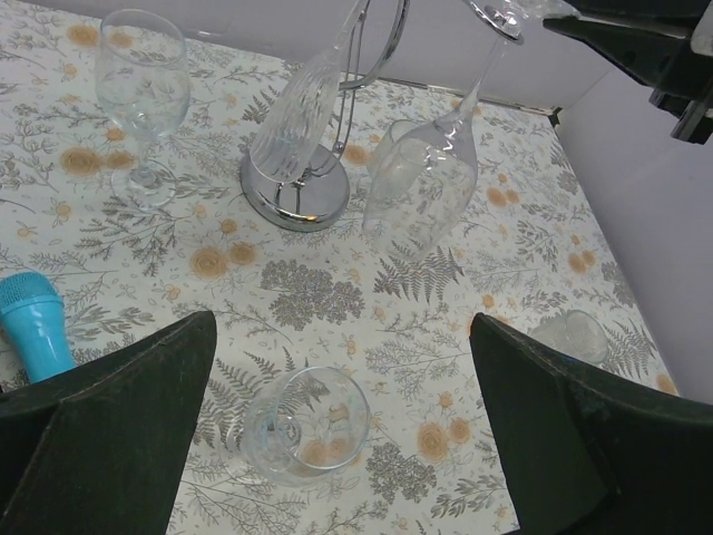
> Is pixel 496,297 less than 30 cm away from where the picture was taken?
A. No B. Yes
A
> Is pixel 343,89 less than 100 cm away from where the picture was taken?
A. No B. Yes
B
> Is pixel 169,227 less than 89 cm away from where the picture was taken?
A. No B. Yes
B
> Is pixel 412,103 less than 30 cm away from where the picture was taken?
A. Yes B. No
B
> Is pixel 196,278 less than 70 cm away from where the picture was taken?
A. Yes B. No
A
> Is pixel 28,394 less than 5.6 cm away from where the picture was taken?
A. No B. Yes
A
